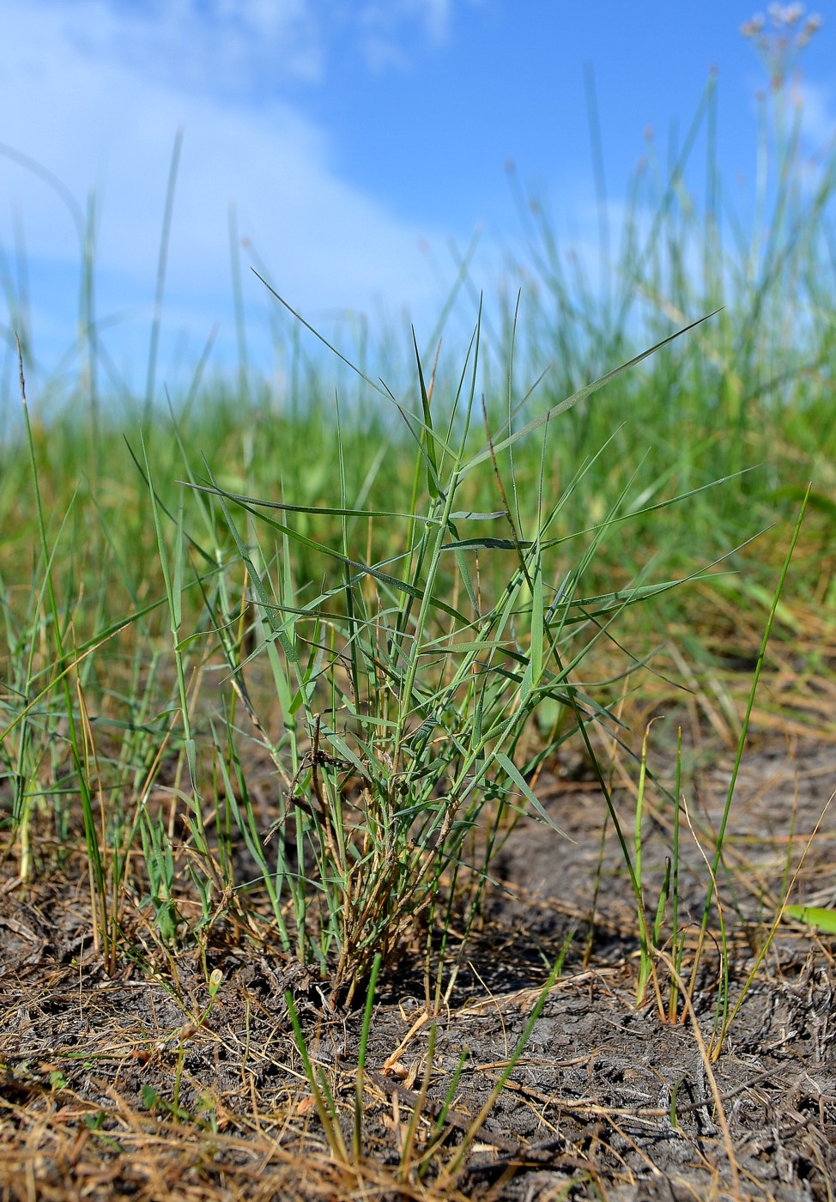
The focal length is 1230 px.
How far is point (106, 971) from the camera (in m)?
0.538
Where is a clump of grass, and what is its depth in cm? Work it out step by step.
Location: (414, 682)
Edge pixels: (331, 994), (475, 330)
Apparent size = sqrt((475 - 331)^2 + (994 - 330)^2) = 679 px
Real size ≈ 28.0 cm
Distance from the camera = focal length * real size / apparent size = 1230 * 28.0 / 679 = 50.7 cm
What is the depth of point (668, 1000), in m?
0.540
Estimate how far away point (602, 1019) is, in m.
0.532
